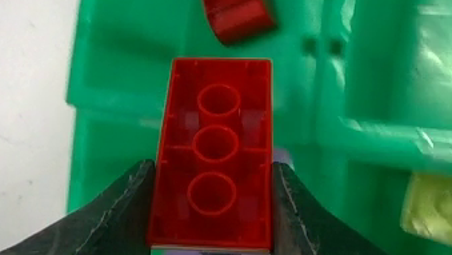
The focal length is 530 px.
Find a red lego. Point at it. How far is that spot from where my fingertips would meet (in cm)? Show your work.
Where the fingertips would meet: pixel (211, 173), depth: about 14.9 cm
Red lego: pixel (212, 178), depth: about 13.8 cm
Ahead = object depth - fingertip depth = 13.8 - 14.9 = -1.1 cm
Right of the fingertips: about 0.1 cm
Down from the fingertips: about 0.0 cm
Straight-line distance = sqrt(ahead^2 + right^2 + down^2) = sqrt((-1.1)^2 + 0.1^2 + 0.0^2) = 1.1 cm
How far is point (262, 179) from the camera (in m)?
0.141
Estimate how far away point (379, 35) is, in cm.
21.2
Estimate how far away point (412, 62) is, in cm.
24.7
